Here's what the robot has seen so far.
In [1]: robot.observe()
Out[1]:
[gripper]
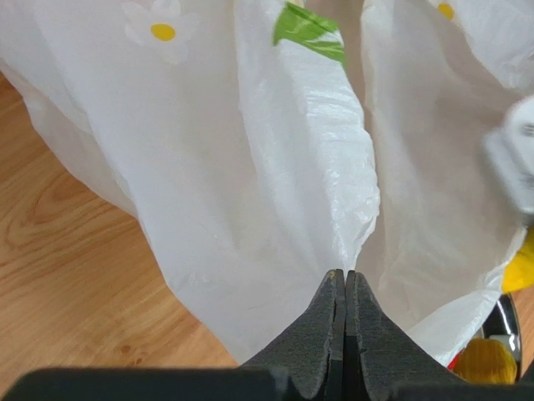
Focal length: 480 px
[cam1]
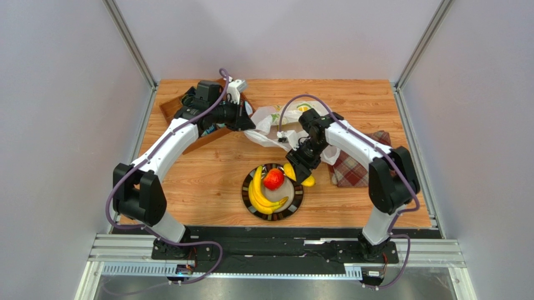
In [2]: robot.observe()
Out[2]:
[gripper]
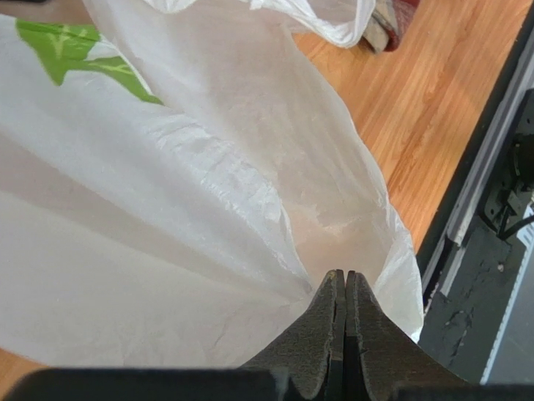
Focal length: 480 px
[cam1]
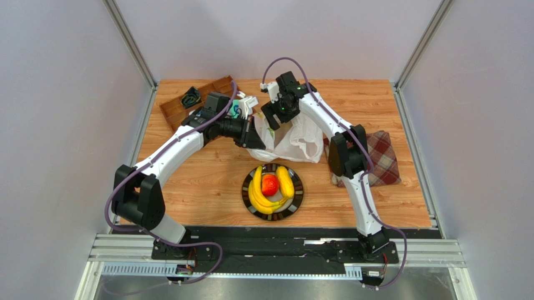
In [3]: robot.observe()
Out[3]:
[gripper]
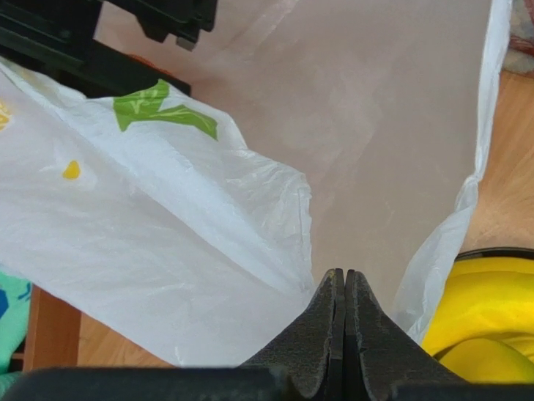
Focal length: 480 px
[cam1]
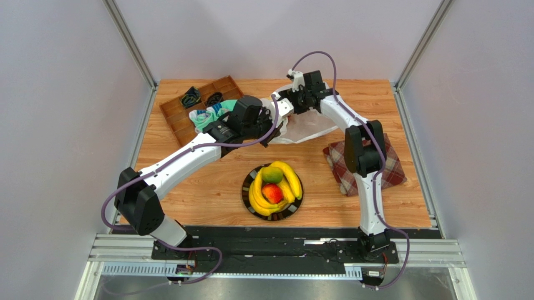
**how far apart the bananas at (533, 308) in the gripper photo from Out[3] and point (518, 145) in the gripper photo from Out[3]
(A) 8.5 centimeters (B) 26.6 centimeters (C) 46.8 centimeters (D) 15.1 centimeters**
D

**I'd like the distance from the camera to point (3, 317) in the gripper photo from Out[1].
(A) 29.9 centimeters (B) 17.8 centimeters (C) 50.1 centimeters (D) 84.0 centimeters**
A

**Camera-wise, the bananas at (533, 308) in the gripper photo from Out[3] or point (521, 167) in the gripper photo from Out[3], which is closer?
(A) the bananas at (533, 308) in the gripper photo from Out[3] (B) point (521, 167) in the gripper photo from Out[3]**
A

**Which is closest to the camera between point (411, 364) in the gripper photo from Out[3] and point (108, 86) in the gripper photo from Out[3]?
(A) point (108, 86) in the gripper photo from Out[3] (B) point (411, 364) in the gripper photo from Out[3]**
B

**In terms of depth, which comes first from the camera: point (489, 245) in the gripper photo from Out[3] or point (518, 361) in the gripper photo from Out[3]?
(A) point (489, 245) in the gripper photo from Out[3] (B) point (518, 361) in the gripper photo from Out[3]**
B

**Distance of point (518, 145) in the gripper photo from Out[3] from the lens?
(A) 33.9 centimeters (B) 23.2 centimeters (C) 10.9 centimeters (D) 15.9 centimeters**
A

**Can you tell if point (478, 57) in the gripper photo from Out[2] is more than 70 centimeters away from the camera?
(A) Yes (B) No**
B

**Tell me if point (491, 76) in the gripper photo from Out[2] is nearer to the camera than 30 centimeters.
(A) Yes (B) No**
B

